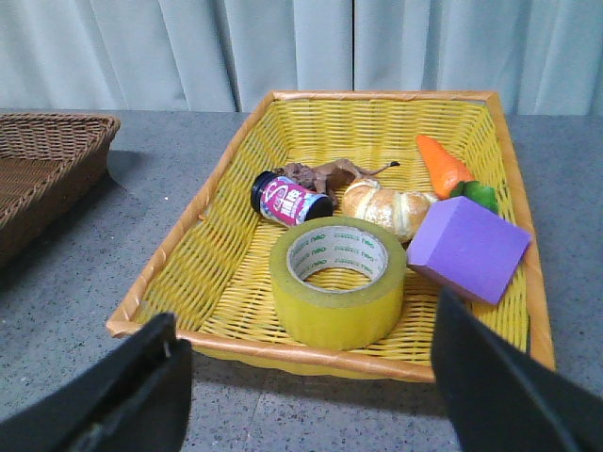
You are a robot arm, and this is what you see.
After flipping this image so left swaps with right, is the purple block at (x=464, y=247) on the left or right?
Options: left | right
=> left
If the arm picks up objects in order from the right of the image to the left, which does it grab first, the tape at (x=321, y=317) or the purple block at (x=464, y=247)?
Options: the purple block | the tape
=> the purple block
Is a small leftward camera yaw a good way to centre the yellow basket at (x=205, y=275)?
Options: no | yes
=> yes
